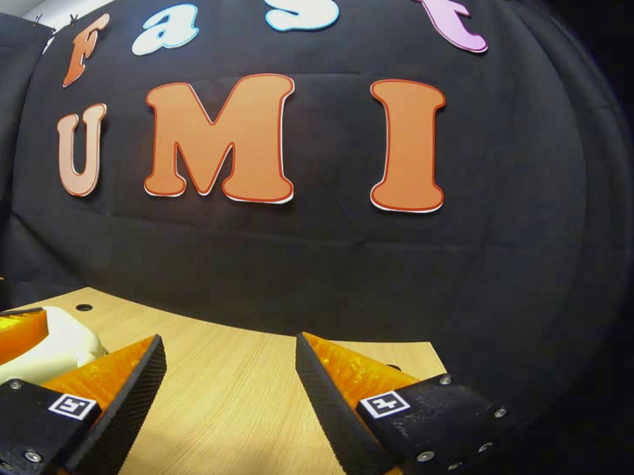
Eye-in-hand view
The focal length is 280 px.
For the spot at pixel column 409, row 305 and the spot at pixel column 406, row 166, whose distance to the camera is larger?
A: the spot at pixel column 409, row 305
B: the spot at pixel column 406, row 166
A
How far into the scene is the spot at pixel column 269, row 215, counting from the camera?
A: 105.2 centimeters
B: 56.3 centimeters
B
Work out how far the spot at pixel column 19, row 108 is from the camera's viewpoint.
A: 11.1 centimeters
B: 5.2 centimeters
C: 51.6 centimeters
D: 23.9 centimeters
C
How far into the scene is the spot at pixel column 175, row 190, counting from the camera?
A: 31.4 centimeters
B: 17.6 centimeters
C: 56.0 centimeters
C
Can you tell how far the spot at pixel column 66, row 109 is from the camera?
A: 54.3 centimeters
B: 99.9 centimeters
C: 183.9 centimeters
A
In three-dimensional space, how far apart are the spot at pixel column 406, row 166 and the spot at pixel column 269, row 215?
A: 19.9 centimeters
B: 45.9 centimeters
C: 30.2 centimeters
C
